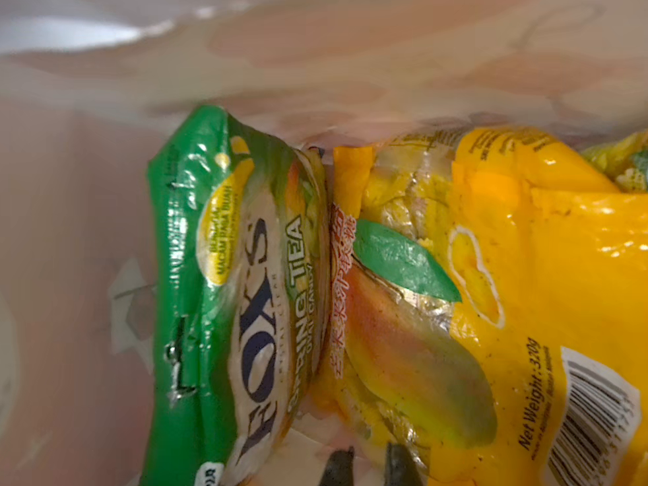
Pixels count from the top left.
Compared with the jaws, the yellow snack packet seen at (579, 287) is off to the right.
To bring the tool in line with the green packet seen at (223, 307), nudge it left.
The tool-frame vertical offset from the gripper line to the green packet seen at (223, 307) comes out to 6 mm up.
